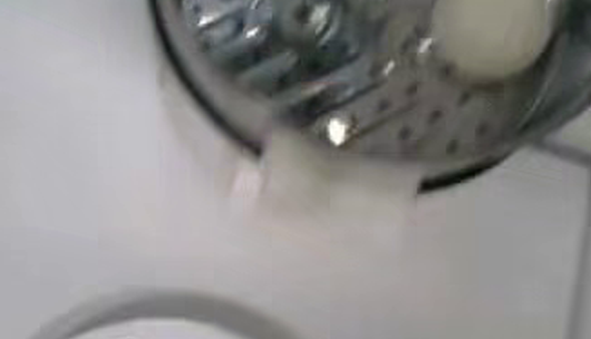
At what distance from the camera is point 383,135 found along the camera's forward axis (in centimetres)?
39.5

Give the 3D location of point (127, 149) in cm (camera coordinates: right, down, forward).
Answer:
(-14.3, -1.7, 50.3)

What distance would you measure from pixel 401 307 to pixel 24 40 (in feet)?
1.30

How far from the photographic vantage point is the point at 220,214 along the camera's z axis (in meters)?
0.50

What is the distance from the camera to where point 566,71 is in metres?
0.37

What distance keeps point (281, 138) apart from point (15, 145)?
0.926 feet

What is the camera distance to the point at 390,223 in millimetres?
324

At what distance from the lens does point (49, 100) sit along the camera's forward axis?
0.50m

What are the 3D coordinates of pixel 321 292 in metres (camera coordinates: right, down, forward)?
(0.021, 0.103, 0.503)

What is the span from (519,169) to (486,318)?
0.14 metres

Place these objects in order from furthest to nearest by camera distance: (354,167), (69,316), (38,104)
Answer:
(38,104)
(69,316)
(354,167)

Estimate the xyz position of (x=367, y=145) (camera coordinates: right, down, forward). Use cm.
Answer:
(4.4, -1.4, 39.1)

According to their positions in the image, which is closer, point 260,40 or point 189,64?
point 189,64

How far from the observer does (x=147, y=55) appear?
530 mm

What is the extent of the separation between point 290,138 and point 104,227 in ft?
0.78

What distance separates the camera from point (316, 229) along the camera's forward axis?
1.698ft

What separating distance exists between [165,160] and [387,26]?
0.694ft

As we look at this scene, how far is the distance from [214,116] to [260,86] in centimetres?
4.2

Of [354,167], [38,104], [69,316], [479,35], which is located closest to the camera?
[354,167]

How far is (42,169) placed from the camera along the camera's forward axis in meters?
0.48

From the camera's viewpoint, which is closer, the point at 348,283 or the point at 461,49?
the point at 461,49

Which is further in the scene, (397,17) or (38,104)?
(38,104)

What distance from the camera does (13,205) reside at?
1.539 ft
